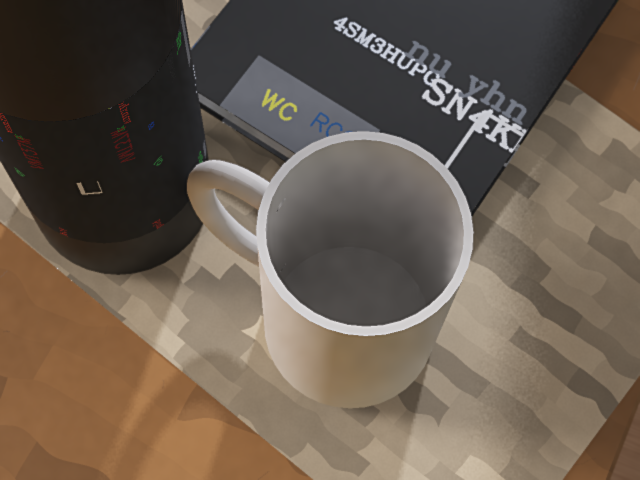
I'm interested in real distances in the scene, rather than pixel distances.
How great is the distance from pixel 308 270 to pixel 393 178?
8.6 cm

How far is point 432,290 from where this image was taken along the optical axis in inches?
18.81

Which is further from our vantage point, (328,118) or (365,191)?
(328,118)

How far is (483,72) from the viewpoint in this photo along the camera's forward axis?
52.1cm

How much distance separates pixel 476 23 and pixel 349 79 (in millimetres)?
62

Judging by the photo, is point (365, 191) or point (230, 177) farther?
point (365, 191)

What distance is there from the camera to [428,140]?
51.0cm

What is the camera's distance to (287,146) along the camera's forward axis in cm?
50.8

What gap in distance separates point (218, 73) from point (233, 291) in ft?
0.306

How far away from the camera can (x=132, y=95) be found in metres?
0.367

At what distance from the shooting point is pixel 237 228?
1.561 feet

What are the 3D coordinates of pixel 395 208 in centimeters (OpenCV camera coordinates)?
(2.8, -1.2, 45.4)

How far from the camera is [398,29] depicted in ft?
1.729

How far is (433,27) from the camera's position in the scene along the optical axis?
1.731 feet

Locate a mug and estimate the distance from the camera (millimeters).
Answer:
(348, 259), 505 millimeters

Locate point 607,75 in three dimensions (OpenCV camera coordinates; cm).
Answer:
(12.7, -7.3, 54.0)

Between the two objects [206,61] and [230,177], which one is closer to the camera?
[230,177]

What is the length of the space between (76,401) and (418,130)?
17.8 cm
